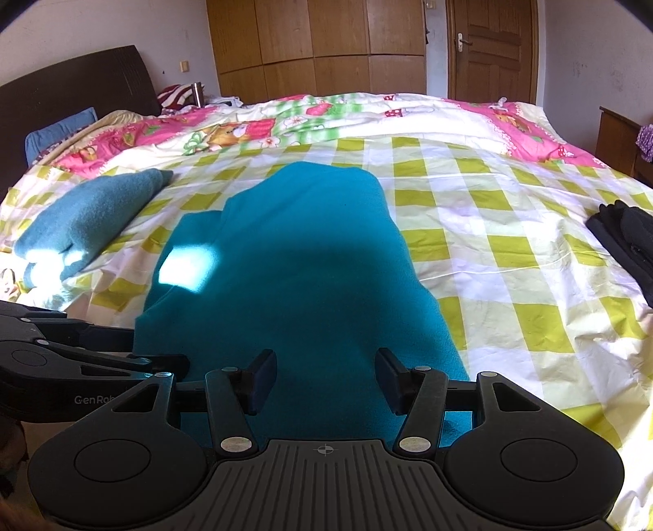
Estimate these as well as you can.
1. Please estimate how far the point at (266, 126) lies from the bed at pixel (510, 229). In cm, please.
64.4 cm
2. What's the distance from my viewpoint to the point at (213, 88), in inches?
81.0 in
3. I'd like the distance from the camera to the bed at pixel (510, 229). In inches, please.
12.8 in
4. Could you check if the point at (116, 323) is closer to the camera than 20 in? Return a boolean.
True
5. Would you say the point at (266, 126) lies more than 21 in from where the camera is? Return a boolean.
True
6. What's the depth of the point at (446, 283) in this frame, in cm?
27.1 cm
